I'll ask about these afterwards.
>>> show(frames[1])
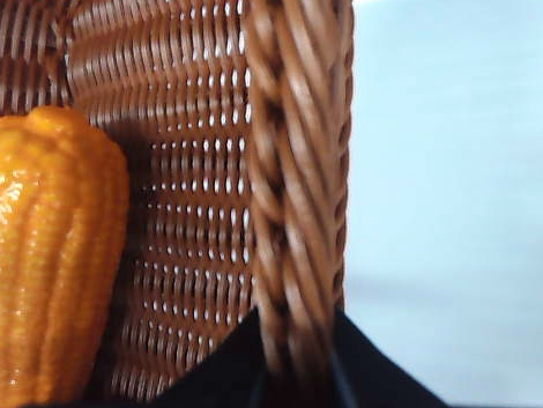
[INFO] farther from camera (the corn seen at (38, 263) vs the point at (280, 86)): the corn seen at (38, 263)
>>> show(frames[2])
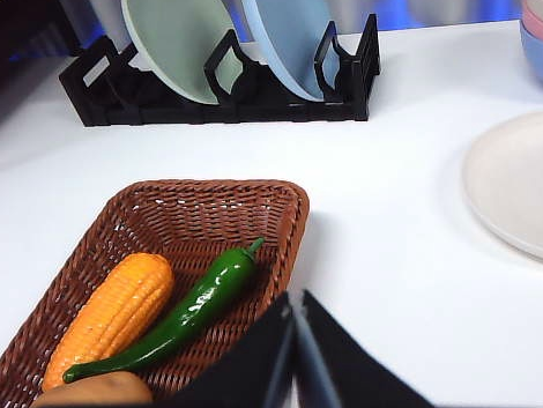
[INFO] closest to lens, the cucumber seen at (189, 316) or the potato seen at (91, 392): the potato
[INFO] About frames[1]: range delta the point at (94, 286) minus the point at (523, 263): -64 mm
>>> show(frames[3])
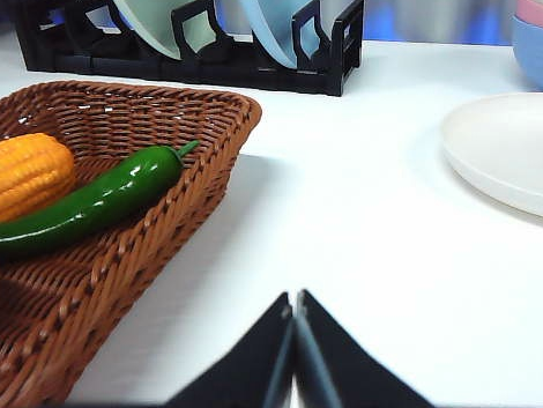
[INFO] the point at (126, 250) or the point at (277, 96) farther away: the point at (277, 96)
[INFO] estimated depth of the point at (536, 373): 240 mm
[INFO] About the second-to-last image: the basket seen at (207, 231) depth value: 494 mm
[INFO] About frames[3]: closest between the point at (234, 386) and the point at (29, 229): the point at (234, 386)
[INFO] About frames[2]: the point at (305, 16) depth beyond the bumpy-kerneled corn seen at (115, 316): 254 mm
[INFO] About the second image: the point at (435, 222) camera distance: 473 mm
